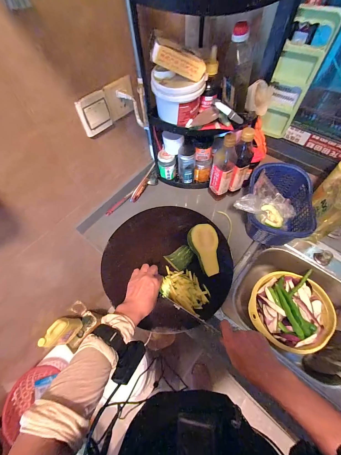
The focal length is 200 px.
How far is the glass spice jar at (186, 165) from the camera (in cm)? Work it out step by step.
Opposite edges: (186, 141), (186, 184)
Physical size: about 15.0 cm
Size in the image = 184 - 141 = 43 px
Depth = focal length * physical size / size in the image = 200 * 15.0 / 43 = 69.8 cm
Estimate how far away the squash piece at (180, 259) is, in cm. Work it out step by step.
Opposite edges: (169, 264), (192, 250)
Physical size: about 7.6 cm
Size in the image = sqrt((192 - 169)^2 + (264 - 250)^2) = 27 px
Depth = focal length * physical size / size in the image = 200 * 7.6 / 27 = 56.3 cm
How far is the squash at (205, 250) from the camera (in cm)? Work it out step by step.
Opposite edges: (193, 226), (218, 273)
Physical size: about 14.9 cm
Size in the image = sqrt((218 - 193)^2 + (273 - 226)^2) = 53 px
Depth = focal length * physical size / size in the image = 200 * 14.9 / 53 = 56.2 cm
